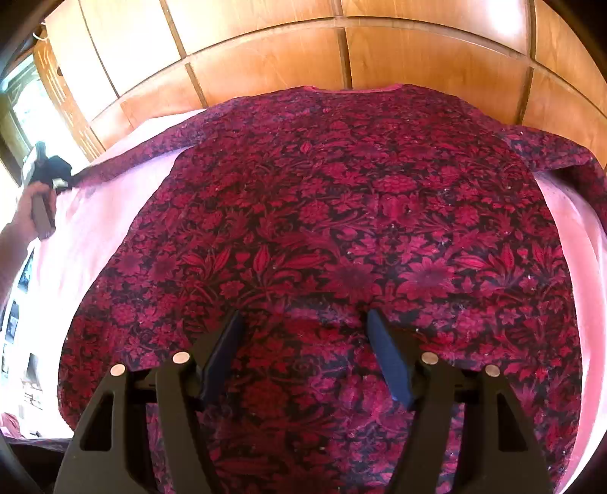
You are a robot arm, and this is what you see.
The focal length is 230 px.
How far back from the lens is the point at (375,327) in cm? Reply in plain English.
That's 9.6 centimeters.
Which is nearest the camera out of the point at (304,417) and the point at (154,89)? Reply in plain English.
The point at (304,417) sits closer.
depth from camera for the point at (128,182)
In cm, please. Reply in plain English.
The depth is 35.1 centimeters.
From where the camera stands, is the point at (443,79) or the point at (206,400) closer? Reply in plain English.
The point at (206,400) sits closer.
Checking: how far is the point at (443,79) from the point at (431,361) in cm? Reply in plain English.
Just about 52.5 centimeters.
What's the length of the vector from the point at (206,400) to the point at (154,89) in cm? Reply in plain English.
Close to 82.9 centimeters.
